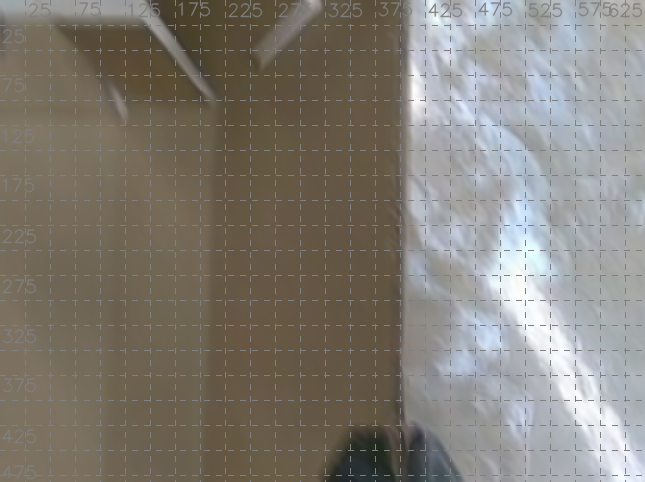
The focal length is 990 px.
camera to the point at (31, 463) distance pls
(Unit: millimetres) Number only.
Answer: 278
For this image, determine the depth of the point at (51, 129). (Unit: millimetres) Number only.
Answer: 292
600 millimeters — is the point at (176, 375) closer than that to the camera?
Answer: yes
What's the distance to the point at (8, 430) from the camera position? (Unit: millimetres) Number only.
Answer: 279
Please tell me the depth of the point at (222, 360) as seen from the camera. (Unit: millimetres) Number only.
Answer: 265
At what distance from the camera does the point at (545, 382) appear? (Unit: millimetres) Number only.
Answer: 270
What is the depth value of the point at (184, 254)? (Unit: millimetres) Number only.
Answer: 285
